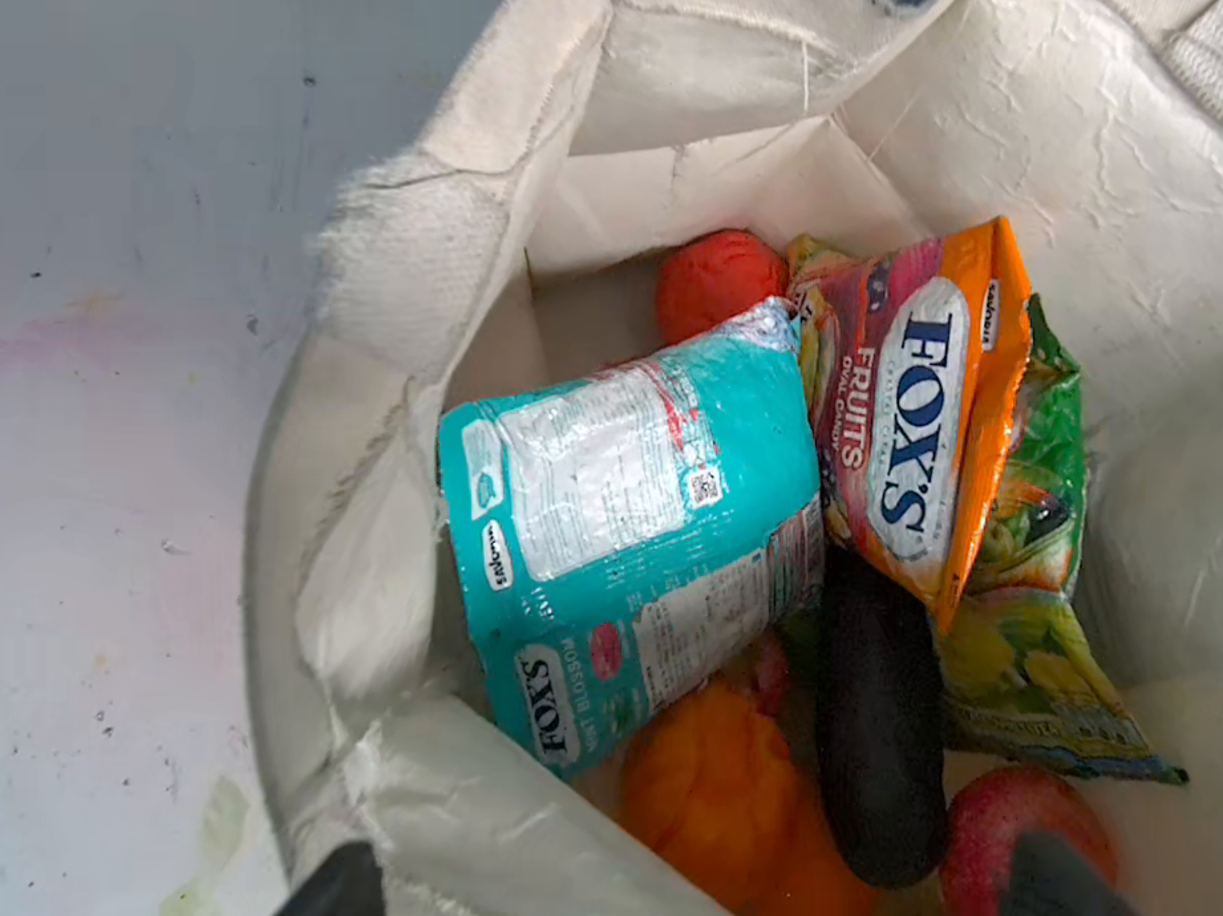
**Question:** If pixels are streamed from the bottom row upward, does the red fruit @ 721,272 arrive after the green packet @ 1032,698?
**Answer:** yes

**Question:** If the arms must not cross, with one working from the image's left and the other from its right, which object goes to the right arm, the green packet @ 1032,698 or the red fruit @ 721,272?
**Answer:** the green packet

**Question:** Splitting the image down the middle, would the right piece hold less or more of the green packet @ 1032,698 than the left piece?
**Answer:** more

